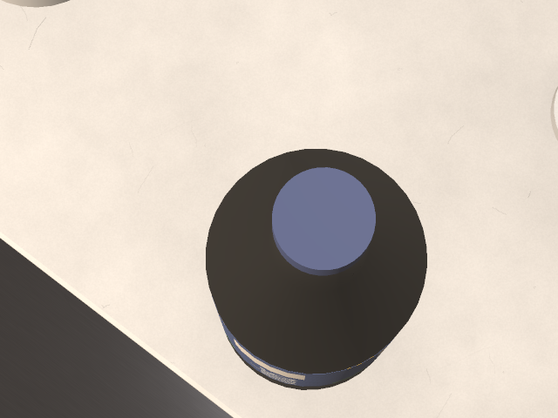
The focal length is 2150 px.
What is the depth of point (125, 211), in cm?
92.3
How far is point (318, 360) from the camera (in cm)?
72.4
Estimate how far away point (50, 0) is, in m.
0.923
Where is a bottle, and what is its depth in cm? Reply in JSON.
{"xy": [315, 266], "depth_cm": 61.8}
